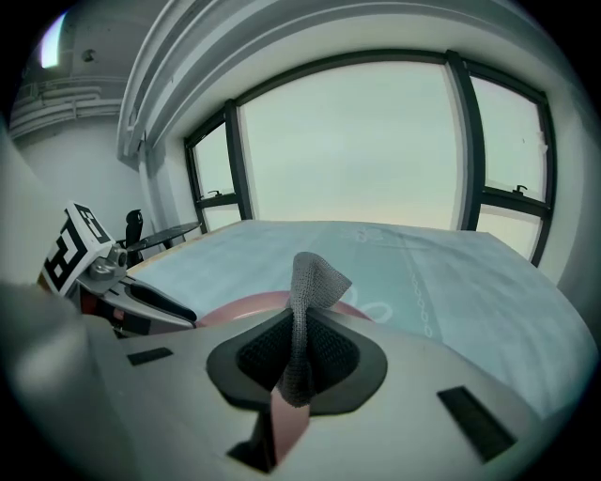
(1) Range to the spot at pixel (394, 137)? Answer in metres.
Solution: 0.633
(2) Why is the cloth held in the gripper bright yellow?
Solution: The cloth in the gripper is actually grey, not yellow.
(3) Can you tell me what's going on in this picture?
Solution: A gripper holds a piece of fabric above a pink round object on a table with a light blue covering, in a room with large windows and another gripper-like device with a black-and-white marker off to the left.
(4) Tell me the distance from the camera to the grey cloth @ (306, 302). Answer in metres.
Solution: 0.101
